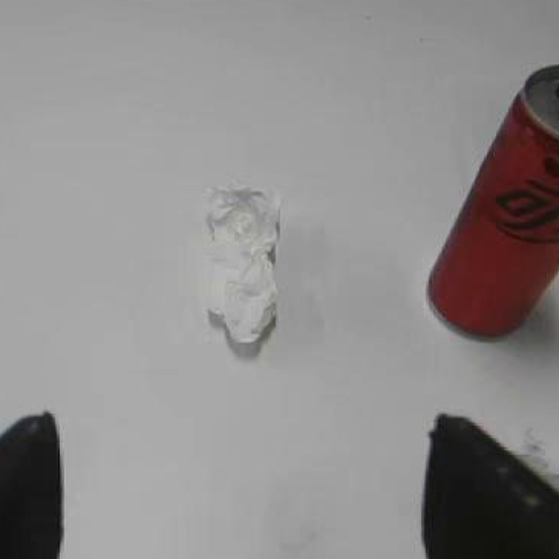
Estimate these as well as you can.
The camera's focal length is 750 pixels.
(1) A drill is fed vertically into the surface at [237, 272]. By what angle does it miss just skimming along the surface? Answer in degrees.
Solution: Roughly 74 degrees
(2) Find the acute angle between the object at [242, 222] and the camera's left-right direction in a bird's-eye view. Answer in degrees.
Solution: Roughly 85 degrees
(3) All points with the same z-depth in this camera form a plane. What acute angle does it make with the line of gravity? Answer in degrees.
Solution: Roughly 51 degrees
